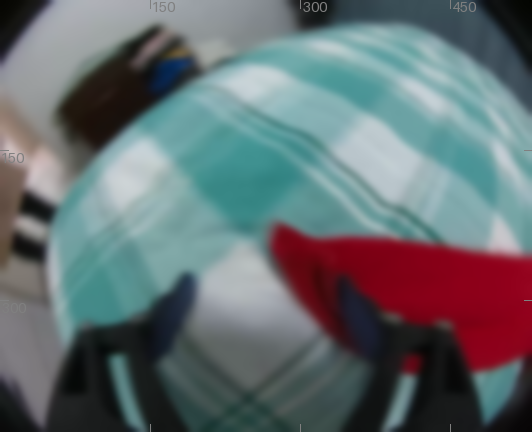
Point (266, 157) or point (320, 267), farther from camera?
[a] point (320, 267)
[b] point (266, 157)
[b]
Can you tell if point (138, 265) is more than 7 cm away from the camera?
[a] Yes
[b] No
[a]
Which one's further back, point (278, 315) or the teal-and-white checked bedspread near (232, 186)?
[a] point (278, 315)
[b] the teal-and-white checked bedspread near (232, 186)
[b]
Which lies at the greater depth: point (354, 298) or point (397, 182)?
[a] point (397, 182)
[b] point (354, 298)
[a]
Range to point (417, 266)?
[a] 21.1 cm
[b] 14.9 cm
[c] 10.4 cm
[c]
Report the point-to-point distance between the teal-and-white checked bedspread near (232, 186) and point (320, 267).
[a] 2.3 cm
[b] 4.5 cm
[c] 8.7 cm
[c]
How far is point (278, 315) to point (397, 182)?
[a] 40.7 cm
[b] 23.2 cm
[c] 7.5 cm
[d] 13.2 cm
[d]
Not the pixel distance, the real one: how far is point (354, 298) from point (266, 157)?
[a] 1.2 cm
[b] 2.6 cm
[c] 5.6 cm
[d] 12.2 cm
[d]
